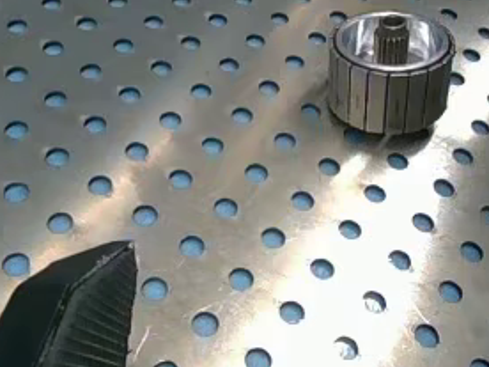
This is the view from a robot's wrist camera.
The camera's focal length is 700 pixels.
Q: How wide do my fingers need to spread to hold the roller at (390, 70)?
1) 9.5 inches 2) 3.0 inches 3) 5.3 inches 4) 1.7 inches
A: 4) 1.7 inches
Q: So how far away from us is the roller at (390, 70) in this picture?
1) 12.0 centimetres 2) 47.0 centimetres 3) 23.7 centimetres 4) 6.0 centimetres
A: 3) 23.7 centimetres
